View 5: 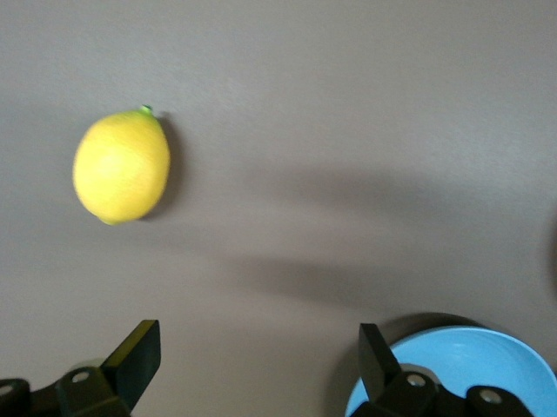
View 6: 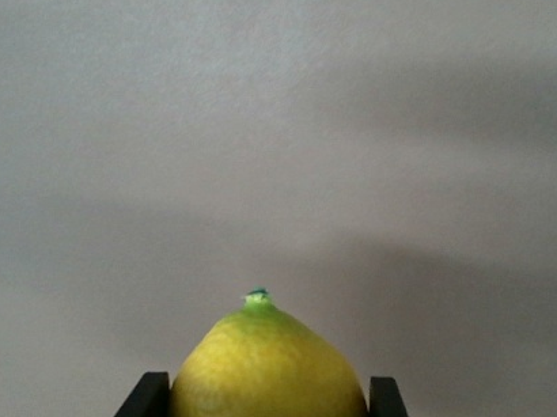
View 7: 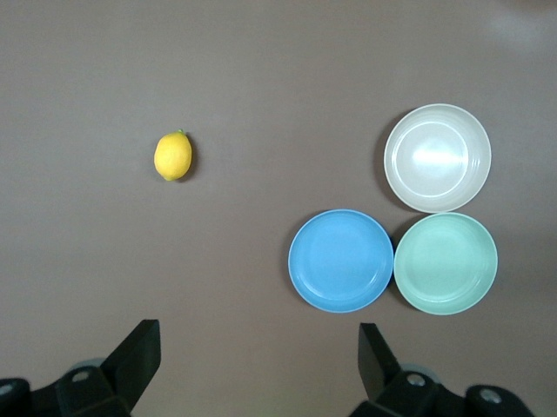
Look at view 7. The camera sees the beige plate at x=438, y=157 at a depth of sixty-three centimetres.
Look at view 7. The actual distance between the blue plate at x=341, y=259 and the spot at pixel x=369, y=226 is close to eight centimetres.
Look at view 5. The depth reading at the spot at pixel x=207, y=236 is thirty centimetres.
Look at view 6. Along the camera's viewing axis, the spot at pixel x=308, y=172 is twenty-five centimetres out.
